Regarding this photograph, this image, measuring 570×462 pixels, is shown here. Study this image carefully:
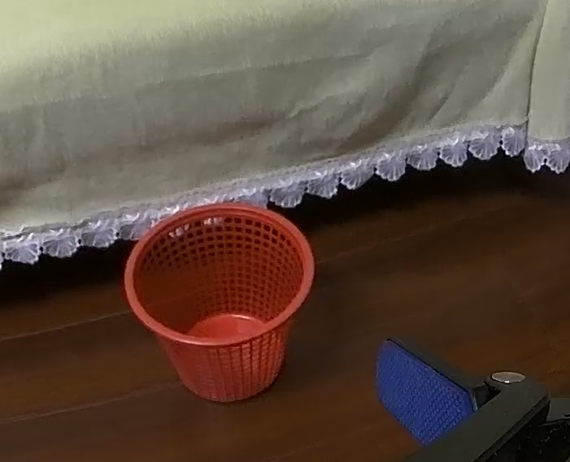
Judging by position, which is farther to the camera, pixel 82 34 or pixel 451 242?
pixel 451 242

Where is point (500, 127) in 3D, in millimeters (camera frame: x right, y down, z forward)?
(322, -145, 829)

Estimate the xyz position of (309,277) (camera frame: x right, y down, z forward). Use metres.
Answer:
(0.028, 0.051, 0.660)

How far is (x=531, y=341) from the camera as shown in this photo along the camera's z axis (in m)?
0.751

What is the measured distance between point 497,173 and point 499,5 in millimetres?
328

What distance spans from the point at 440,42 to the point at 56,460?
2.318ft

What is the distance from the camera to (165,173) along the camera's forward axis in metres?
0.736

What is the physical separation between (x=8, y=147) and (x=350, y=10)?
1.426ft

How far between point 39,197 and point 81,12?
234 millimetres

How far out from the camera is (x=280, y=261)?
72.9cm

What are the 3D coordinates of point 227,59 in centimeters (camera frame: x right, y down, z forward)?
(-6.2, -19.5, 65.8)

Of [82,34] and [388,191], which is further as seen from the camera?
[388,191]

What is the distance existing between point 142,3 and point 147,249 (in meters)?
0.288

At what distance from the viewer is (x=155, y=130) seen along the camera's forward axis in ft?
2.251

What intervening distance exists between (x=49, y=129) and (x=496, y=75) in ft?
1.970

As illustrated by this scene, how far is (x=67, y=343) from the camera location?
2.440 ft

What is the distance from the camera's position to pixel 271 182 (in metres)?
0.813

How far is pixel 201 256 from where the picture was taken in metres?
0.736

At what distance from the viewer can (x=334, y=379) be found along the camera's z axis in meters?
0.727

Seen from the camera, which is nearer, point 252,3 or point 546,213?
point 252,3

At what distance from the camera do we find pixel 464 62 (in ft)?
2.518
